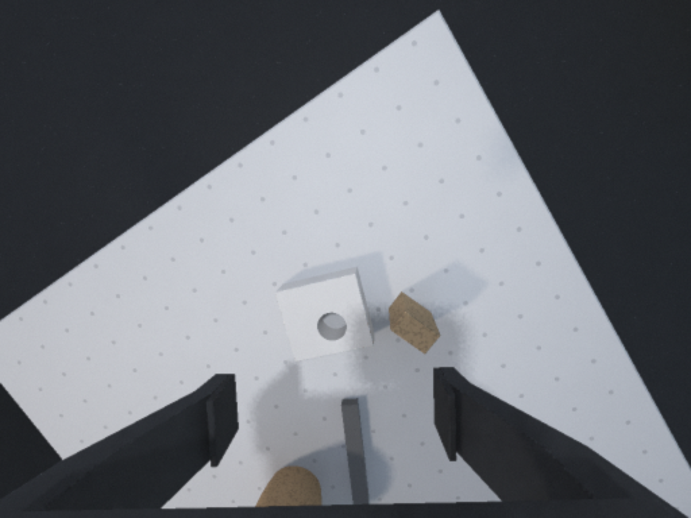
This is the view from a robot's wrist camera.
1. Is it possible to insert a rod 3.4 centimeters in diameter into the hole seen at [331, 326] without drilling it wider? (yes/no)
No
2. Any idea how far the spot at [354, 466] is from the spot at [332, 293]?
16.7 centimeters
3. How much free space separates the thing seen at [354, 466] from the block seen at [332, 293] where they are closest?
5.5 centimeters
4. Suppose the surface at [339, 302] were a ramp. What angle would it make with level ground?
0°
